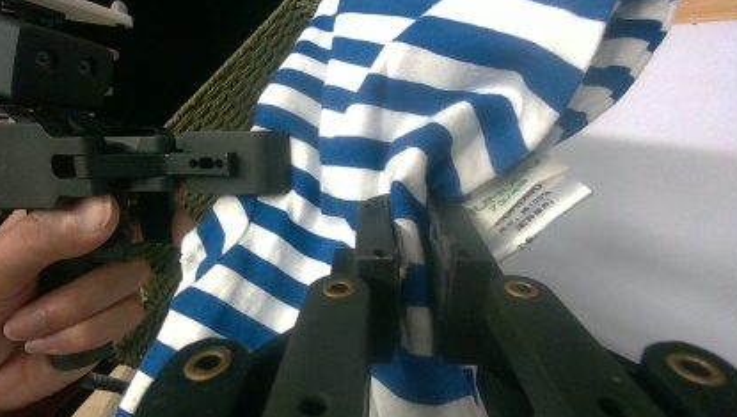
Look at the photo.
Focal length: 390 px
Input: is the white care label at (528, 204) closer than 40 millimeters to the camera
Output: No.
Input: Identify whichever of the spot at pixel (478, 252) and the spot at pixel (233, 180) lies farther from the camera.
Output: The spot at pixel (233, 180).
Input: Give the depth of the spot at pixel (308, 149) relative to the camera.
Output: 139 millimeters.
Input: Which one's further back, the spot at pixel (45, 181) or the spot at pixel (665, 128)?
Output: The spot at pixel (665, 128).
